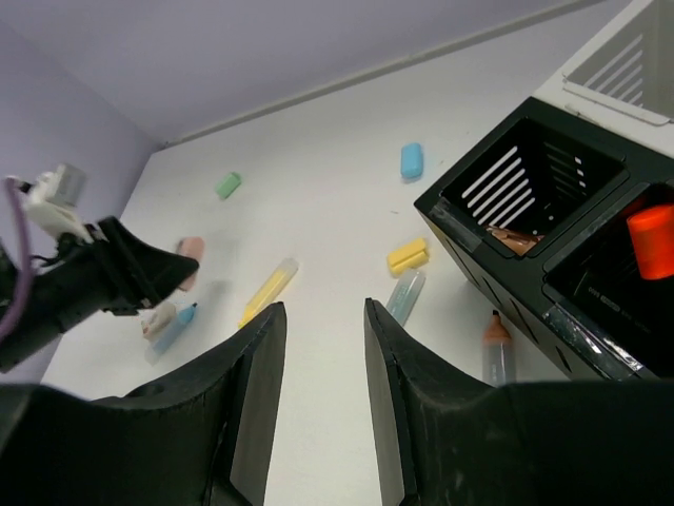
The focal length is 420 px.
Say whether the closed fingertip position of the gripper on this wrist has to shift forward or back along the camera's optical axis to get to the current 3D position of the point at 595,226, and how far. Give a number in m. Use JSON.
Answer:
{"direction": "forward", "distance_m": 0.063}

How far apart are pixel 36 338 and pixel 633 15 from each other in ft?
1.634

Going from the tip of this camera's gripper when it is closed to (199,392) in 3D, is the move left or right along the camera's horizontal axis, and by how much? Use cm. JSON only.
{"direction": "left", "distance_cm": 1.9}

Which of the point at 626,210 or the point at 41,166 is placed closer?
the point at 626,210

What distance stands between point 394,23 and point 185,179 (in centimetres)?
44.8

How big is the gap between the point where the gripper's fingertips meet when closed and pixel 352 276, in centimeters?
30.4

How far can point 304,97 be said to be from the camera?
0.706 meters

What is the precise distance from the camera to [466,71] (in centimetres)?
50.7

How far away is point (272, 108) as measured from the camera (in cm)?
75.1

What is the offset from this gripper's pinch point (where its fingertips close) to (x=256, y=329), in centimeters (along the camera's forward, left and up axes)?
(-3.5, 1.7, -0.1)

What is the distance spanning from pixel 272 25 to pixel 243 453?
2.179ft

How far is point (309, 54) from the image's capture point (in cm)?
65.1

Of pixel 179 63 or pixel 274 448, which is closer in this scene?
pixel 274 448

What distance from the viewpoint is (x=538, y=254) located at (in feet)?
0.727

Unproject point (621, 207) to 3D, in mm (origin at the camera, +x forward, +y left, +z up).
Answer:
(208, -143, 25)

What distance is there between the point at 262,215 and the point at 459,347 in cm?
34.5

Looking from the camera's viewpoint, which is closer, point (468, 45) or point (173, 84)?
point (468, 45)

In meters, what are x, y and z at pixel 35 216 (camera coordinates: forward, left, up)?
(0.361, 0.267, 0.035)

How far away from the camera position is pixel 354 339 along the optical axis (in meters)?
0.413

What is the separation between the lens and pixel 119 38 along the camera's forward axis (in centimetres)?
70.0

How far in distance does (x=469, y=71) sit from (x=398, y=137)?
0.382ft

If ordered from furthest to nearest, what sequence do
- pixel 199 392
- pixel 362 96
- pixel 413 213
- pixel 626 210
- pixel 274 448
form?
1. pixel 362 96
2. pixel 413 213
3. pixel 274 448
4. pixel 626 210
5. pixel 199 392

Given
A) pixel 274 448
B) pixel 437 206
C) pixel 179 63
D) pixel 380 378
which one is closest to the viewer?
pixel 380 378

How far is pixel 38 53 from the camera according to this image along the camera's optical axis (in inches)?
29.74

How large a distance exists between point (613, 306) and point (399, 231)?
0.245 m

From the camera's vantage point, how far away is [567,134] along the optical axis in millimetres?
245

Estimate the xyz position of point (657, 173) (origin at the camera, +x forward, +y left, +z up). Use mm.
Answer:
(207, -160, 42)
